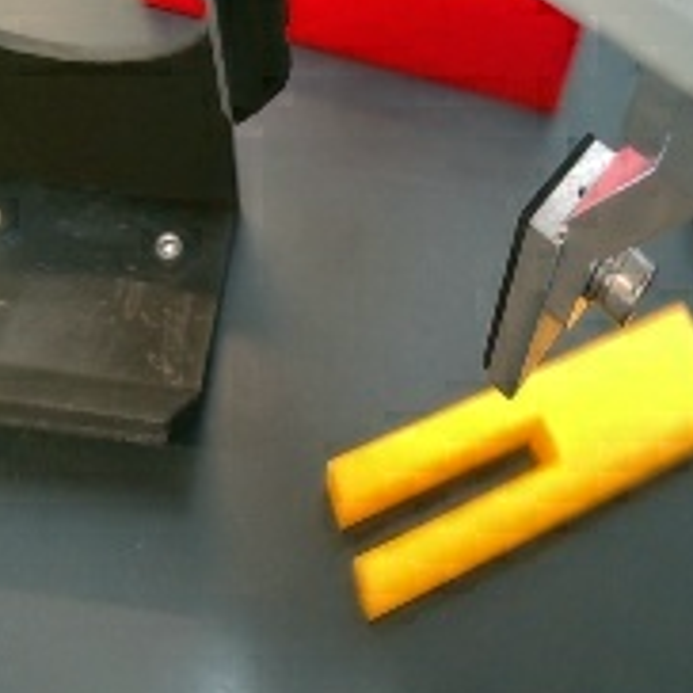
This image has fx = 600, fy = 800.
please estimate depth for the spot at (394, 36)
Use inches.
11.7 inches
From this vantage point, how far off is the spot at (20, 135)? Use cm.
23.8 centimetres
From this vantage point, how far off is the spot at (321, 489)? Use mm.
210 millimetres
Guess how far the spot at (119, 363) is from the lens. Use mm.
218 millimetres
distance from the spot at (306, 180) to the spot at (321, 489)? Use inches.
4.5 inches
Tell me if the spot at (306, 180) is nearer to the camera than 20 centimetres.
no
